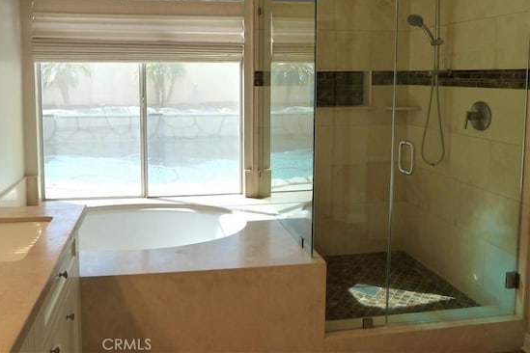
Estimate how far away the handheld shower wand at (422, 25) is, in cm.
299.0
